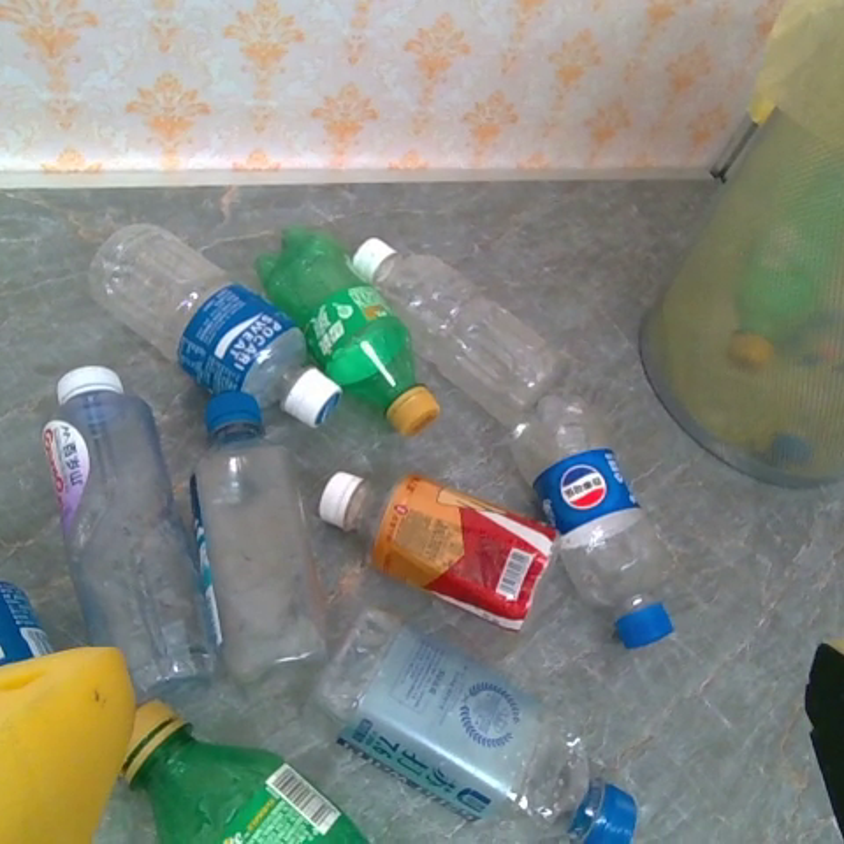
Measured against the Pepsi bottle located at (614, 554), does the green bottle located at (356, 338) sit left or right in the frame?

Left.

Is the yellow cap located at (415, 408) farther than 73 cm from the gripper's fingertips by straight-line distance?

Nope.

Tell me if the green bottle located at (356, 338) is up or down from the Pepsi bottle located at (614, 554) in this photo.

Up.

